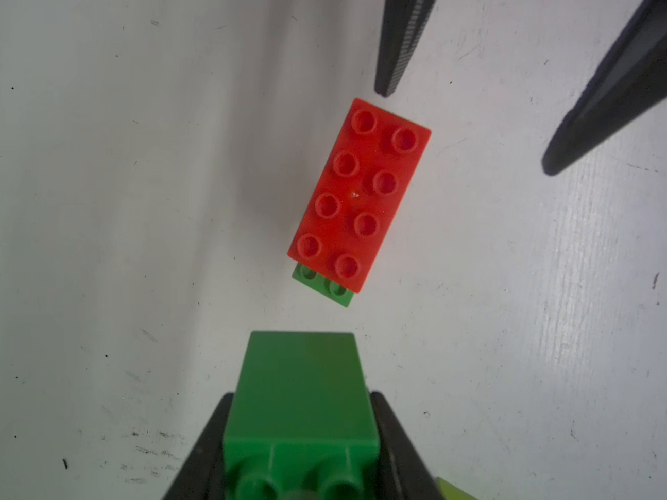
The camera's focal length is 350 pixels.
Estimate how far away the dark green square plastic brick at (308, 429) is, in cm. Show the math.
Real size ≈ 3.0 cm
Endpoints: (225, 429), (376, 429)
Size in the image = 376 - 225 = 151 px
Distance from the camera = focal length · real size / size in the image = 350 · 3.0 / 151 = 7.0 cm
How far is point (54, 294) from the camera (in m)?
0.318
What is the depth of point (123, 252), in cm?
30.4
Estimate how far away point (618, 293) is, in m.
0.231
